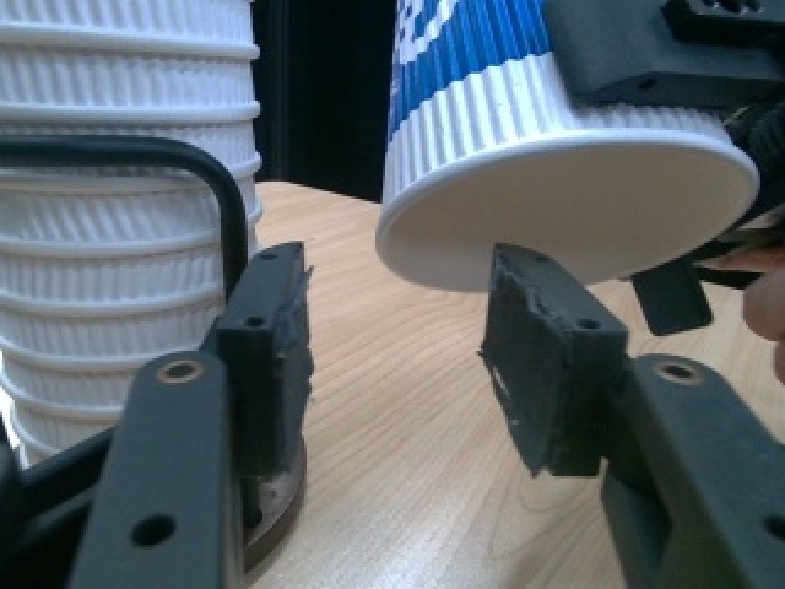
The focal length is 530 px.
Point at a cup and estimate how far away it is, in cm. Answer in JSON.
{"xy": [604, 187], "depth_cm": 10.0}
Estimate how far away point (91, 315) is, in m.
0.128
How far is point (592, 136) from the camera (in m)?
0.087
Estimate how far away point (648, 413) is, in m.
0.064
